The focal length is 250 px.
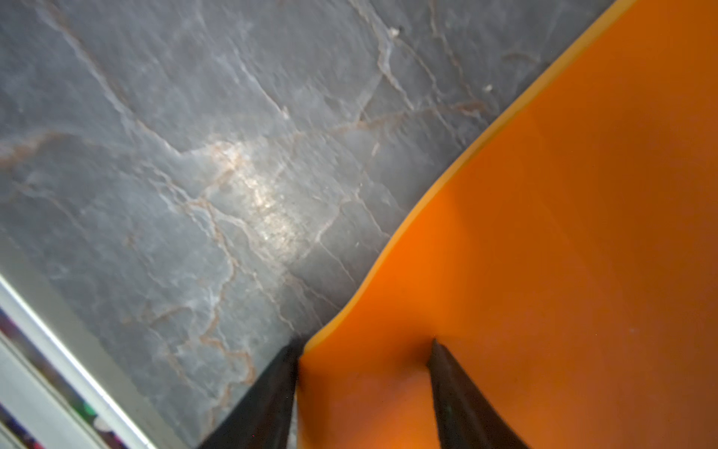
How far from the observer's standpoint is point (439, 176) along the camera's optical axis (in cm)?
8.5

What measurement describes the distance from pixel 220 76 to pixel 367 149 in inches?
2.01

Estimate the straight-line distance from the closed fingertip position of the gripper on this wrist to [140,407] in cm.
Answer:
9.3

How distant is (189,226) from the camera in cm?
8.8

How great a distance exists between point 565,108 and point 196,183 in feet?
0.398

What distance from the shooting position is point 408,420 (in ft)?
0.312

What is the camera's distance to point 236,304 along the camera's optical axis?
3.65 inches

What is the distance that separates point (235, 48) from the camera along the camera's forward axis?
7.8 centimetres

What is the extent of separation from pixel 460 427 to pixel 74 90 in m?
0.147

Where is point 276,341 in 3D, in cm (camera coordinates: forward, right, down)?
(9.5, -3.2, 4.4)

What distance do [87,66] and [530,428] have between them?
195 mm

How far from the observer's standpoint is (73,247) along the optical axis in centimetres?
8.9

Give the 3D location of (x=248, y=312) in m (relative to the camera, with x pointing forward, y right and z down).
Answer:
(0.093, -0.042, 0.033)

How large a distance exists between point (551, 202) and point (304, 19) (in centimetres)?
9.5

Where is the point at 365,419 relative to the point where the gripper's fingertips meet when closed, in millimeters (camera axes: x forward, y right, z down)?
(0, 2, 21)

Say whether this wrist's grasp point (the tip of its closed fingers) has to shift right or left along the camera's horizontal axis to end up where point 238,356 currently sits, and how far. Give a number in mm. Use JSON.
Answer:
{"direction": "left", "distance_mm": 46}

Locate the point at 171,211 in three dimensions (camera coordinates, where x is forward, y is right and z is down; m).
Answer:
(0.087, -0.066, -0.002)

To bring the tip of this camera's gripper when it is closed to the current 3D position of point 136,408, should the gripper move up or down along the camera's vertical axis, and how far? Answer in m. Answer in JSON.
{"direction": "down", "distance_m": 0.023}

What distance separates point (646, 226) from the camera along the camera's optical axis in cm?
8.4

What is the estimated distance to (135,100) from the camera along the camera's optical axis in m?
0.081

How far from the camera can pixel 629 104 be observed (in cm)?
7.7

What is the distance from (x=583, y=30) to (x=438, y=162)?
0.187ft
